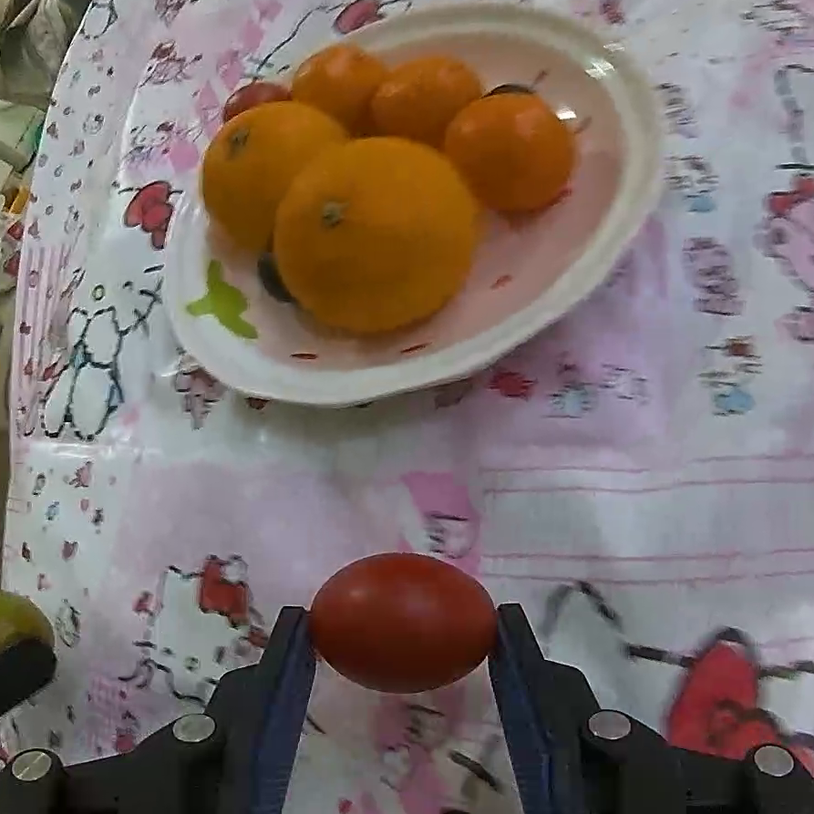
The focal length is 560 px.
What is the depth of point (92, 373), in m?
0.221
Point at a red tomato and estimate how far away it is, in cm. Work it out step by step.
Pixel: (404, 620)
Opposite edges: (308, 623), (498, 623)
Apparent size = 498 - 308 = 190 px
Actual size ≈ 4.0 cm
Depth = focal length × actual size / apparent size = 560 × 4.0 / 190 = 11.8 cm
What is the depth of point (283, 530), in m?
0.178
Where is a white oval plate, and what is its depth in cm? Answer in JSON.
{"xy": [633, 146], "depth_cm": 14.1}
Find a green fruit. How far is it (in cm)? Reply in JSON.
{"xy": [9, 620], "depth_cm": 14.7}
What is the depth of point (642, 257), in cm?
14.7
